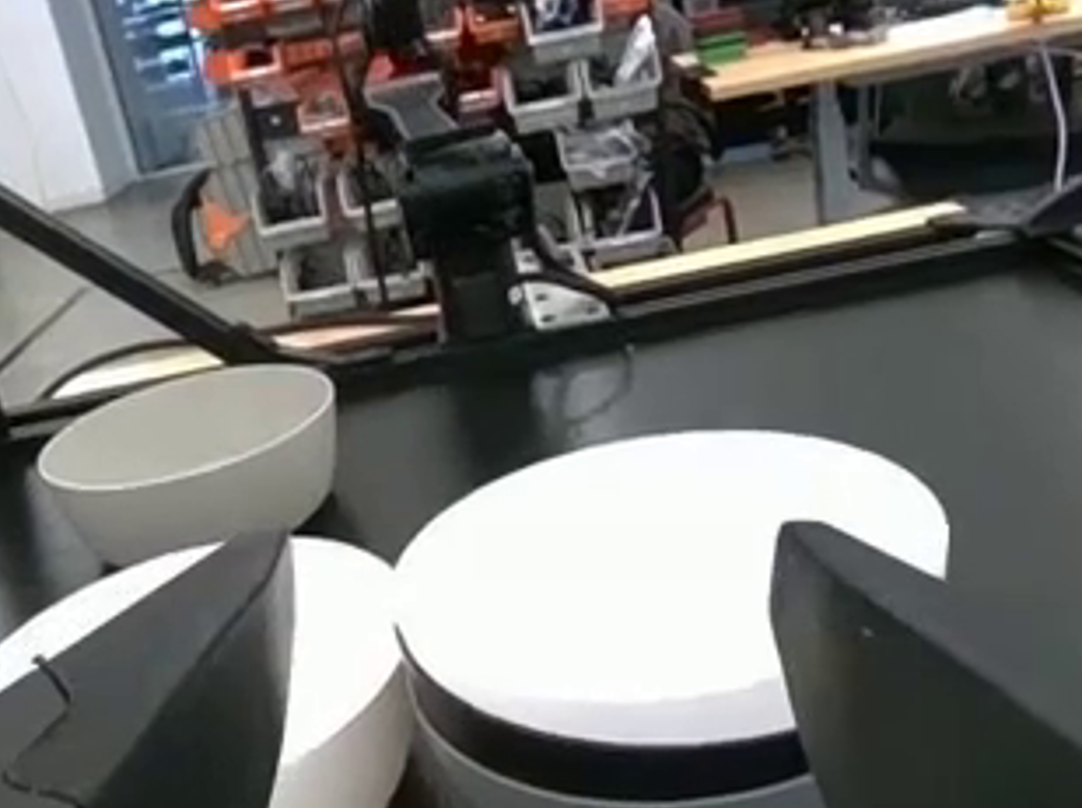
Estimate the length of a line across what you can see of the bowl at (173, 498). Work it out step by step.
Actual size ≈ 14.7 cm
Edges: (54, 492), (335, 432)
Apparent size = √((335 - 54)² + (492 - 432)²) = 287 px
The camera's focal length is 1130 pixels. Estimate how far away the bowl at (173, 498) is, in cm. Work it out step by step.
Depth = focal length · actual size / apparent size = 1130 · 14.7 / 287 = 57.9 cm
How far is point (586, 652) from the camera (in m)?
0.295
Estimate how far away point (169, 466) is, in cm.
67.3
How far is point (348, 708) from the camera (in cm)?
34.9
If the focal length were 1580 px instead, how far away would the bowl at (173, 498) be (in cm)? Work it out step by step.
Depth = focal length · actual size / apparent size = 1580 · 14.7 / 287 = 80.9 cm
